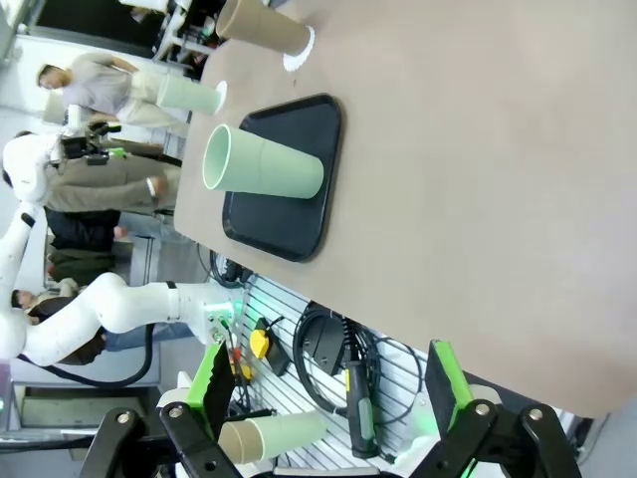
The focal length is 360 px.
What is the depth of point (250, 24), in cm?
51.3
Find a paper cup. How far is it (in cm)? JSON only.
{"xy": [242, 161], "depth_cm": 43.0}
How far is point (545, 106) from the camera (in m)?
0.28
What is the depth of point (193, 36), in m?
2.67
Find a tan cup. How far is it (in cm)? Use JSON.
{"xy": [246, 20], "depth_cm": 50.4}
